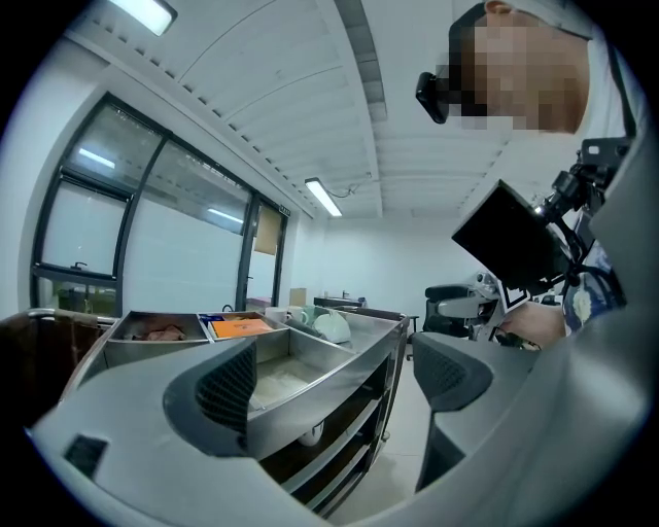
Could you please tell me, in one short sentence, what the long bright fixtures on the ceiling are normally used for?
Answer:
They are normally used to light up the room.
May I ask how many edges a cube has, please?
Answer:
Twelve edges
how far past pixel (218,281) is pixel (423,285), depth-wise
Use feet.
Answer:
3.1 ft
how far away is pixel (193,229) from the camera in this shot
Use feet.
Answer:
5.3 ft
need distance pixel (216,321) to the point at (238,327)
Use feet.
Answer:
0.2 ft
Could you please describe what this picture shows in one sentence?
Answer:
A fisheye view shows a white-walled room with a compartmented metal cart holding a few items, a dark office chair in the background, and a person with a pixelated face at the upper right.
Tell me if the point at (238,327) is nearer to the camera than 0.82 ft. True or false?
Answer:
false
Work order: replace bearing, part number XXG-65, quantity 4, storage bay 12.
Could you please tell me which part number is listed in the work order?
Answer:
The part number listed is XXG-65.
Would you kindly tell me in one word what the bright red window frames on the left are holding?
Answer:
Black-framed
